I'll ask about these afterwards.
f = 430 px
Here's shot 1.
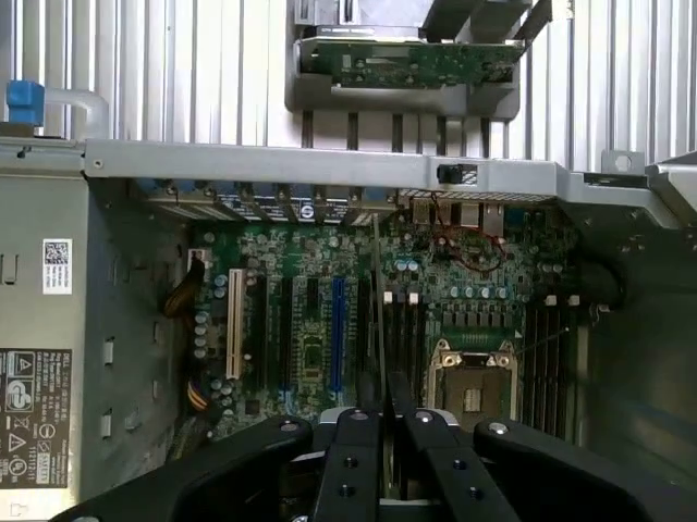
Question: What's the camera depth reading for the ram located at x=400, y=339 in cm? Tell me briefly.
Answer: I'd say 35.6 cm.

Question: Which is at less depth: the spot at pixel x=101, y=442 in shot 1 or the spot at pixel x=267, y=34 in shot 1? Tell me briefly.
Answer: The nearer one is the spot at pixel x=101, y=442 in shot 1.

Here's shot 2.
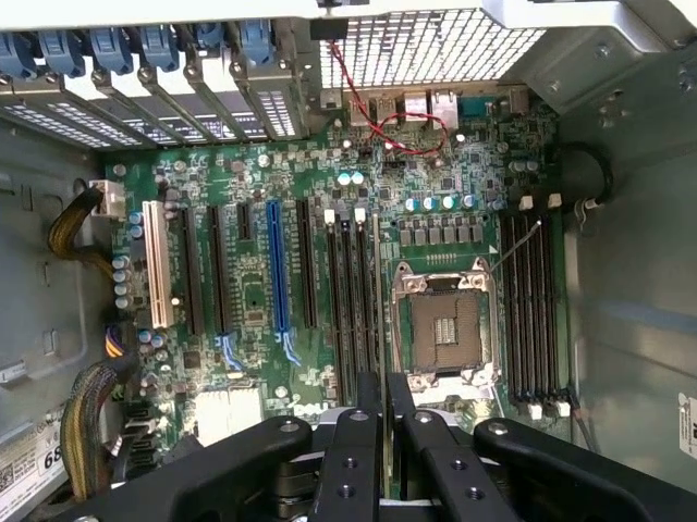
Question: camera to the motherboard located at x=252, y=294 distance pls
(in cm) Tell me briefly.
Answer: The depth is 30.7 cm.

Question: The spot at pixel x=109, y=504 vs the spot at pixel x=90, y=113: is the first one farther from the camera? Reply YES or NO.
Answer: NO

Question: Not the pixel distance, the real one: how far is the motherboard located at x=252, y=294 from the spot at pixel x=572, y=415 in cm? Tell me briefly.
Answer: About 25.2 cm apart.

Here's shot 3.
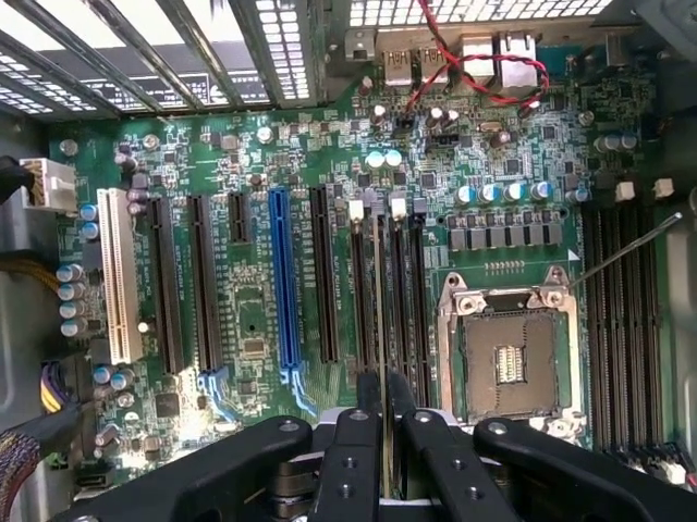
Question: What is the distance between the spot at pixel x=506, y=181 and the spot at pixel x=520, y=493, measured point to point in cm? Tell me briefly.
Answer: I'd say 17.1 cm.

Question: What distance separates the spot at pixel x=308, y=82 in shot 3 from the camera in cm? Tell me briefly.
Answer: 19.2 cm, roughly.

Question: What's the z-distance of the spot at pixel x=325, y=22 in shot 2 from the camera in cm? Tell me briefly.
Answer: About 16.0 cm from the camera.

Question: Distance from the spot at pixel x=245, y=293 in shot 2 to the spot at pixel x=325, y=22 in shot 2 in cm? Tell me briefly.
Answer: Roughly 19.6 cm.

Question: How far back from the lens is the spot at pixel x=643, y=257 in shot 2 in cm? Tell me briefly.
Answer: Roughly 23.7 cm from the viewpoint.

